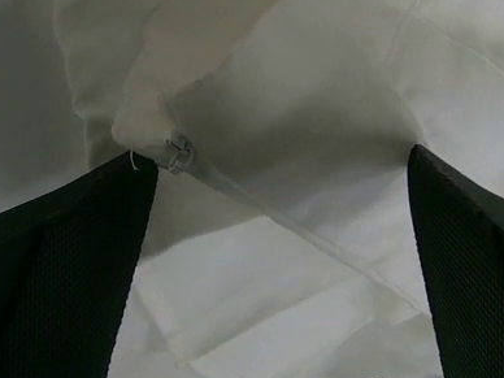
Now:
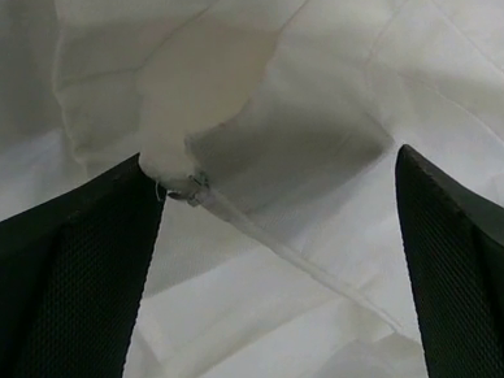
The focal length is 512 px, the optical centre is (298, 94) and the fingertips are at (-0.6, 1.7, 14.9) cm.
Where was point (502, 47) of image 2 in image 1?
out of view
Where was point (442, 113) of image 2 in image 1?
[482, 84]
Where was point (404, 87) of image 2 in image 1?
[446, 49]
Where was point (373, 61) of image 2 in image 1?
[414, 15]
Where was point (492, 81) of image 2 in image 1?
out of view
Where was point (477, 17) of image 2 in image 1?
out of view
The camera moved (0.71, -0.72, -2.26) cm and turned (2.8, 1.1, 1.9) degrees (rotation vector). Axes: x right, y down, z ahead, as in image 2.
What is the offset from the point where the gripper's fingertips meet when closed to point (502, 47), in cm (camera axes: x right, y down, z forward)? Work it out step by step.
Same point in image 1: out of view, so can't triangulate
Depth ≈ 22.3 cm
Right of the camera = (x − centre x) × depth ÷ focal length = (502 − 298) × 22.3 ÷ 512 = 8.9 cm
Down from the camera = (y − centre y) × depth ÷ focal length = (47 − 94) × 22.3 ÷ 512 = -2.0 cm
Offset = (right, down, depth) − fingertips = (8.9, -2.0, 22.3) − (-0.6, 1.7, 14.9) = (9.5, -3.7, 7.4) cm
Is that point where the fingertips would close? no
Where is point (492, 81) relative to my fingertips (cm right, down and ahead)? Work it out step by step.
Same point in image 1: out of view, so can't triangulate
Depth ≈ 22.3 cm
Right of the camera = (x − centre x) × depth ÷ focal length = (492 − 298) × 22.3 ÷ 512 = 8.4 cm
Down from the camera = (y − centre y) × depth ÷ focal length = (81 − 94) × 22.3 ÷ 512 = -0.6 cm
Offset = (right, down, depth) − fingertips = (8.4, -0.6, 22.3) − (-0.6, 1.7, 14.9) = (9.0, -2.3, 7.4) cm
Is that point where the fingertips would close? no
